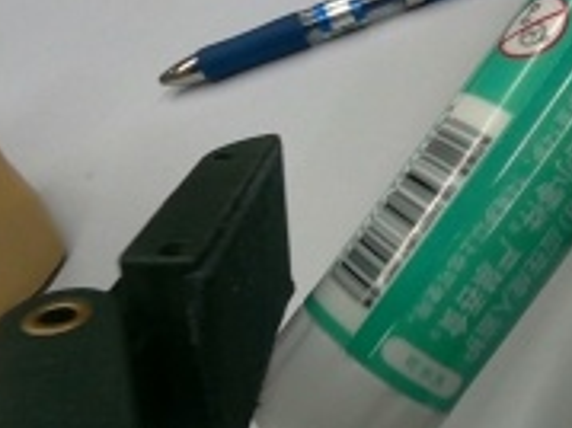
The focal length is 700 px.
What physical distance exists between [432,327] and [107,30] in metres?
0.266

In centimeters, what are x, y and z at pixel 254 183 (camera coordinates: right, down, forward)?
(-0.4, -0.4, 9.0)

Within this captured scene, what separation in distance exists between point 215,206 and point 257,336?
0.66 inches

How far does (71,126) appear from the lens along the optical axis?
273mm

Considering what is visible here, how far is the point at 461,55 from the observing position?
8.23 inches

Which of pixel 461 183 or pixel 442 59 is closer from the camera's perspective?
pixel 461 183

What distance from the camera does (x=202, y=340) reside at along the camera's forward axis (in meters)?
0.074

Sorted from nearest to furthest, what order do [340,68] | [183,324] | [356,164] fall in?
[183,324] → [356,164] → [340,68]

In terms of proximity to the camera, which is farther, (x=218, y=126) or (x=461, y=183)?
(x=218, y=126)

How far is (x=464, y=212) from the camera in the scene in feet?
0.250

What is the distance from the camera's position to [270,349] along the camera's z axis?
0.089 m

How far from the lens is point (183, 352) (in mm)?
75

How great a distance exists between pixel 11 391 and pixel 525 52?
0.063 meters

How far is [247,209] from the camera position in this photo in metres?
0.086

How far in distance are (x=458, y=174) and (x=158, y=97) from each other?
19.9cm

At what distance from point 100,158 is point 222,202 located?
0.177 metres

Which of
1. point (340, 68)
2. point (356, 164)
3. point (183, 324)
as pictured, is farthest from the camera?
point (340, 68)

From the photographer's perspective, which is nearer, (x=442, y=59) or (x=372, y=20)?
(x=442, y=59)

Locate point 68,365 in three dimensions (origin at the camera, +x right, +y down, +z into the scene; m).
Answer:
(-0.019, 0.014, 0.067)

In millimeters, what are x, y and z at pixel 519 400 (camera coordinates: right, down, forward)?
(47, 38, 135)

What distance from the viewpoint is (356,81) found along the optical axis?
222 mm

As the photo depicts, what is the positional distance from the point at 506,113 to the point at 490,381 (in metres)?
0.081

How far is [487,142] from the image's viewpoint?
3.04 inches
